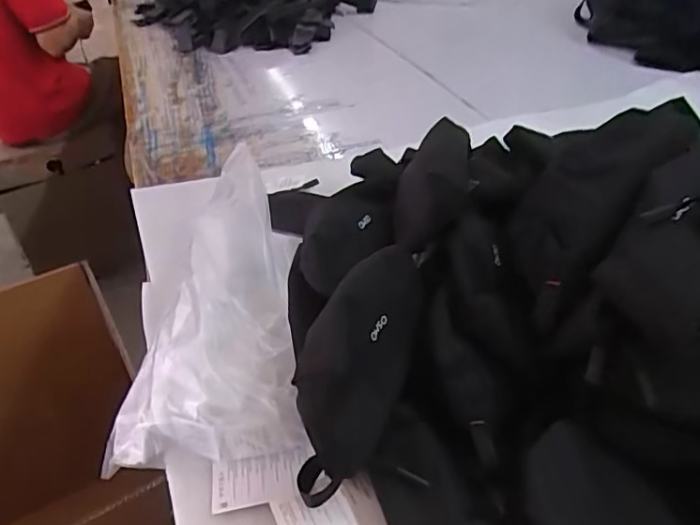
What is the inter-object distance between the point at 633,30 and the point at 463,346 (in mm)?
998

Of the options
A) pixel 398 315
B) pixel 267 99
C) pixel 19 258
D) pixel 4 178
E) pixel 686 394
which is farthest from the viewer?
pixel 19 258

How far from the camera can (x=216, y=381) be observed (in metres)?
0.451

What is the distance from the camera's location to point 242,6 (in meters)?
1.366

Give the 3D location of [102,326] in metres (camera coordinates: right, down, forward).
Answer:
(-0.451, 0.117, 1.017)

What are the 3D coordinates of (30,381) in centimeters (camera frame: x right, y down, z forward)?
(-61.6, 22.9, 107.5)

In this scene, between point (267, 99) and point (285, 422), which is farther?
point (267, 99)

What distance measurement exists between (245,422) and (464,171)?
29.3 cm

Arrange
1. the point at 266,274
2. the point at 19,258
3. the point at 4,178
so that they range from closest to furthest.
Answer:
the point at 266,274 → the point at 4,178 → the point at 19,258

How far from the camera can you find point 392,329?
433 millimetres

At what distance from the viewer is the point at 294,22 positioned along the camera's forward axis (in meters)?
1.307

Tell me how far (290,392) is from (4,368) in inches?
33.64

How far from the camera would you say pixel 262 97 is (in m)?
1.080

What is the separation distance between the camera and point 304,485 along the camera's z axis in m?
0.422

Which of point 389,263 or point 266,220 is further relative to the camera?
point 266,220

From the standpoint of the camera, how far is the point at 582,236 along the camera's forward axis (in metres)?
0.442

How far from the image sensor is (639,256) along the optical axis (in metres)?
0.391

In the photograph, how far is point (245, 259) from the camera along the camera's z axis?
57.0 cm

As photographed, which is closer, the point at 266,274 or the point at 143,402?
the point at 143,402

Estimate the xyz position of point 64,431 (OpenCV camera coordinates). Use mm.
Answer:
(-571, 338, 1113)

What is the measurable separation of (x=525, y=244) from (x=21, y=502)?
45.18 inches

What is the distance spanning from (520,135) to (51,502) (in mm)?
1124

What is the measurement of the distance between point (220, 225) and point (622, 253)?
0.402 meters
